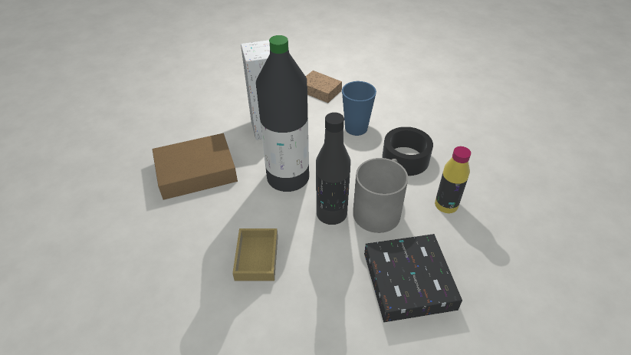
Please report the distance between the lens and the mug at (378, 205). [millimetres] approximately 806 mm
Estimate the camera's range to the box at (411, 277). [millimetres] approximately 755 mm
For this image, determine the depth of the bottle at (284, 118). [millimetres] approximately 799 mm
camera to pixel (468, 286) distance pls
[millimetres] approximately 781 mm
